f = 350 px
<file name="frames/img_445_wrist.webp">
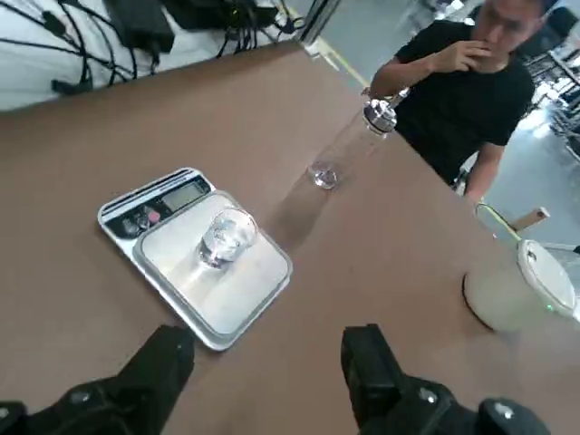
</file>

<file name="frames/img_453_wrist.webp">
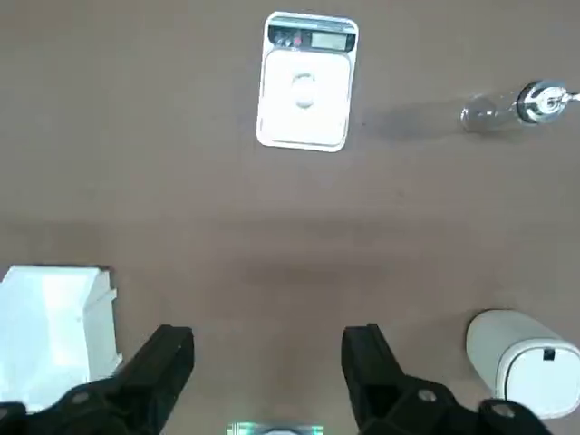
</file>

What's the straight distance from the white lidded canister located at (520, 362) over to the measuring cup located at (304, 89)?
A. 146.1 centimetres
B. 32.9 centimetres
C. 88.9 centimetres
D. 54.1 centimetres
D. 54.1 centimetres
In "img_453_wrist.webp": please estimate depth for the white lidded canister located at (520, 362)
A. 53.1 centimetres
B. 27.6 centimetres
A. 53.1 centimetres
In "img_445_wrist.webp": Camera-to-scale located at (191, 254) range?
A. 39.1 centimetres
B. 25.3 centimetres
A. 39.1 centimetres
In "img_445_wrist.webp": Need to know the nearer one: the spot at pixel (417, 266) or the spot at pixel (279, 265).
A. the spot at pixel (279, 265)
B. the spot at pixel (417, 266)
A. the spot at pixel (279, 265)
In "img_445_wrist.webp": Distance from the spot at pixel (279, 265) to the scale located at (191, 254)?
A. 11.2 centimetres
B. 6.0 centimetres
A. 11.2 centimetres
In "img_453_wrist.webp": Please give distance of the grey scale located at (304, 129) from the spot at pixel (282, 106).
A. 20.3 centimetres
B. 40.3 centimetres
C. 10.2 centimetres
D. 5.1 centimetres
D. 5.1 centimetres
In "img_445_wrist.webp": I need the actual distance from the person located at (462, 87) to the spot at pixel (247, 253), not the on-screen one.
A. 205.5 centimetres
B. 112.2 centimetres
B. 112.2 centimetres
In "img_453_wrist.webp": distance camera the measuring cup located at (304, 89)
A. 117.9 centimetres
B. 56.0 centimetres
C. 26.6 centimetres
B. 56.0 centimetres
